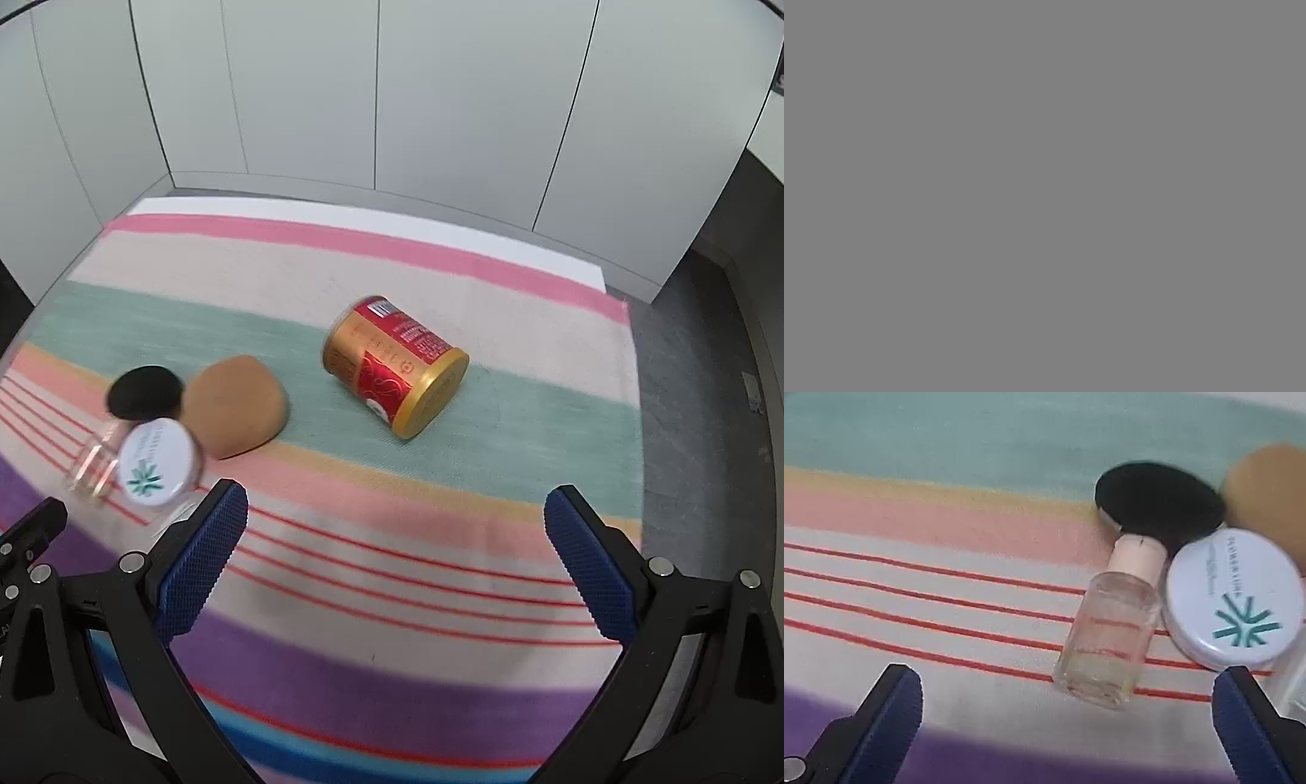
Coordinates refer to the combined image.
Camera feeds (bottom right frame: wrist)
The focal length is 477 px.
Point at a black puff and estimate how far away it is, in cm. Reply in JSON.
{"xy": [1159, 497], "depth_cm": 19.5}
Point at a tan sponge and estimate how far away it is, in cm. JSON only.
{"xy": [1293, 506], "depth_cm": 19.3}
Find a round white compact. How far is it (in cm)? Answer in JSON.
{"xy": [1234, 599], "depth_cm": 16.9}
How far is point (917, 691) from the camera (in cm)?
10.9
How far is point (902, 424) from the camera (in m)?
0.237
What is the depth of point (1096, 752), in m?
0.157
